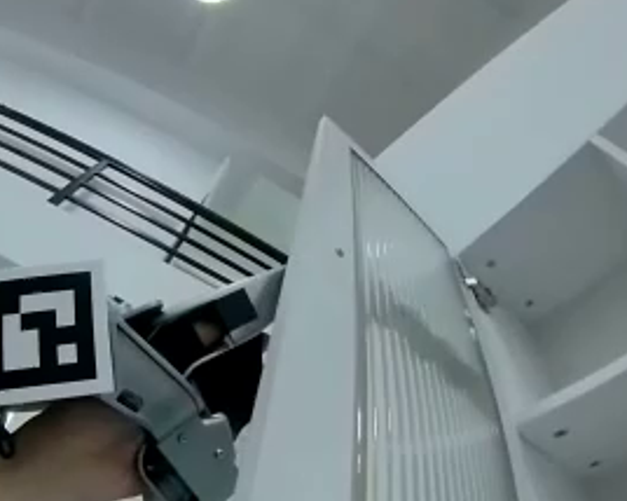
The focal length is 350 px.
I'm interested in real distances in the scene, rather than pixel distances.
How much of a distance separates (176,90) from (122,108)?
646 millimetres

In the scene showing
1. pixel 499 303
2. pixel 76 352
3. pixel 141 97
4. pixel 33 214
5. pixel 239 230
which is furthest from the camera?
pixel 141 97

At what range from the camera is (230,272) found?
2.723 metres

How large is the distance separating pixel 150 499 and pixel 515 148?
4.160ft

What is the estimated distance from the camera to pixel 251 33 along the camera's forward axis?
3.835 meters

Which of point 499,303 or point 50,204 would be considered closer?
point 499,303

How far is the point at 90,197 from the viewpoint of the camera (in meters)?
2.330

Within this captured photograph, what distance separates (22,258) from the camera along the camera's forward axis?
1.487 meters

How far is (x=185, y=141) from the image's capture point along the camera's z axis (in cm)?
403.7

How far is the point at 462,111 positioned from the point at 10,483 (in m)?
1.903

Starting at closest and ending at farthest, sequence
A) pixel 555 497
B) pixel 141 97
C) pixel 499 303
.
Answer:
pixel 555 497 < pixel 499 303 < pixel 141 97

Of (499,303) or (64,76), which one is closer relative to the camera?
(499,303)

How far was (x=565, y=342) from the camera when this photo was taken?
55.5 cm

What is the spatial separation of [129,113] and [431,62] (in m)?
3.444

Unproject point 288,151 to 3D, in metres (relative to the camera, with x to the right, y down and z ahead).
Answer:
(-0.277, -1.204, 4.386)

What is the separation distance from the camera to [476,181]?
3.863 feet

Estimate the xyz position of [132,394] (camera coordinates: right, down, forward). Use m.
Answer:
(-0.079, 0.061, 0.132)

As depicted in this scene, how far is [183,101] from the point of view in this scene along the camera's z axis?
390.7 cm

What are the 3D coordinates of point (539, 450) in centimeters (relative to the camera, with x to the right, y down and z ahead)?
(26.0, 20.1, 32.6)

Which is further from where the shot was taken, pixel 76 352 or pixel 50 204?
pixel 50 204

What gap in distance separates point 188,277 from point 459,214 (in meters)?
1.486

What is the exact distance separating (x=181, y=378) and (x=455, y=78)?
4847 mm

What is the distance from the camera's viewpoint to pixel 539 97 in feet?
3.700
